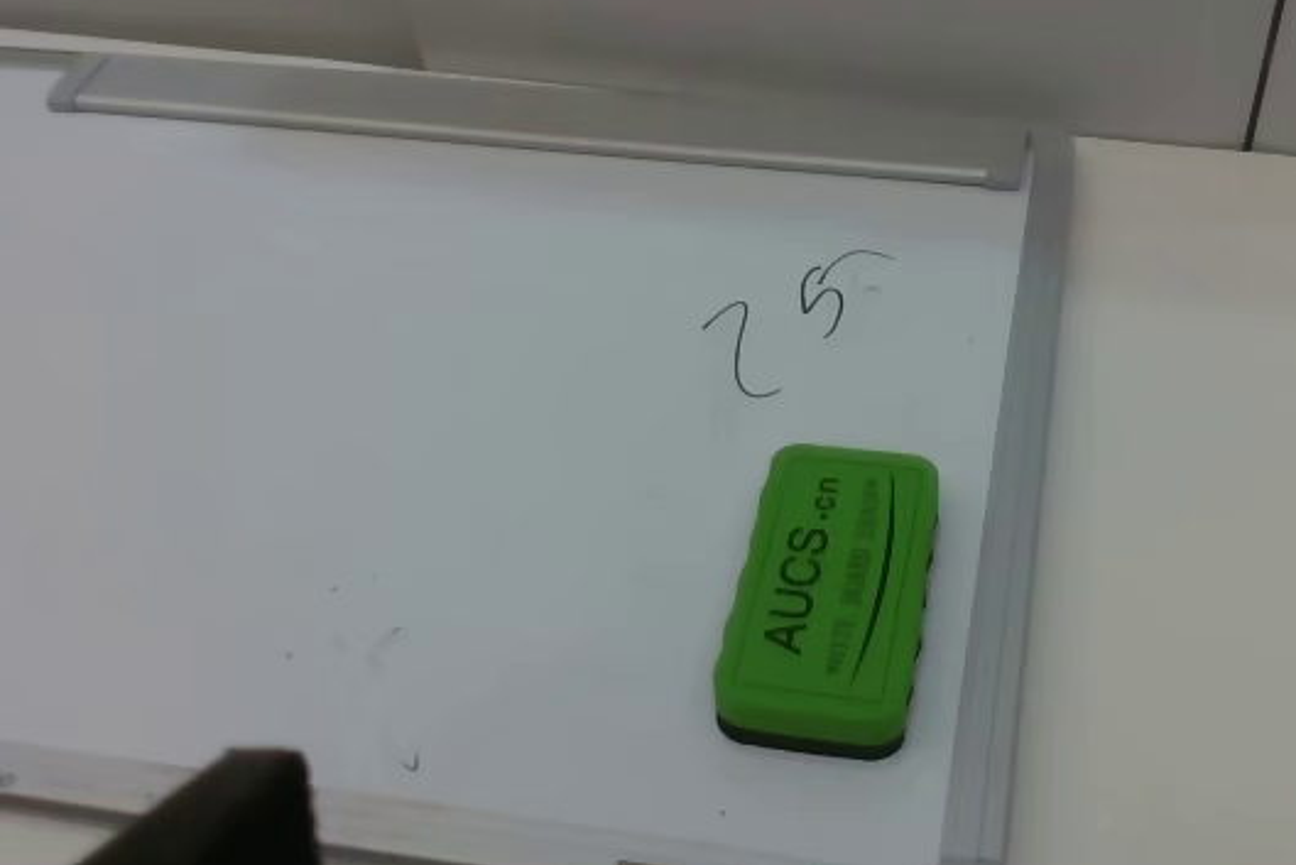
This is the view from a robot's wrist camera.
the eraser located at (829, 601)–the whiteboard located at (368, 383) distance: 22 centimetres
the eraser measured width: 6 centimetres
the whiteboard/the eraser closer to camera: the eraser
